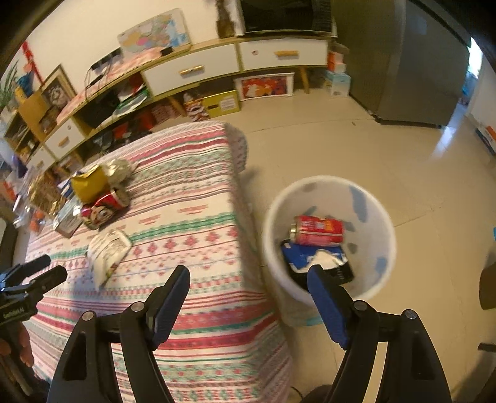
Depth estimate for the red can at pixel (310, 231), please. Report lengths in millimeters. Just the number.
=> 298
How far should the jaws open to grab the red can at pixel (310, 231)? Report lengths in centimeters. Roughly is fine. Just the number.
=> 5
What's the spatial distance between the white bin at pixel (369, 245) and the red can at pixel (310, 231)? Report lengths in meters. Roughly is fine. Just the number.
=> 0.11
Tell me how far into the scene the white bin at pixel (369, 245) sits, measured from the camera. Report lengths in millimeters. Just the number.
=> 271
